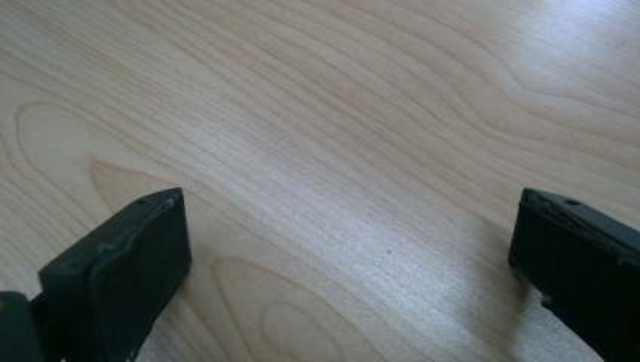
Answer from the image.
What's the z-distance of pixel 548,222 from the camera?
7 centimeters or so.
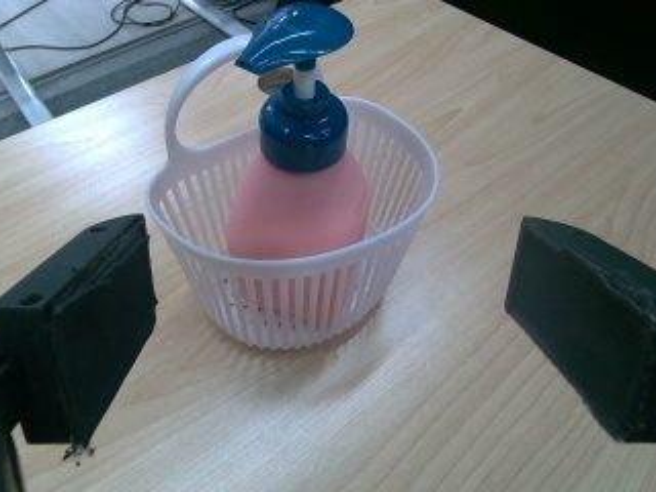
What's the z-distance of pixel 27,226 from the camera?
30 centimeters or so.
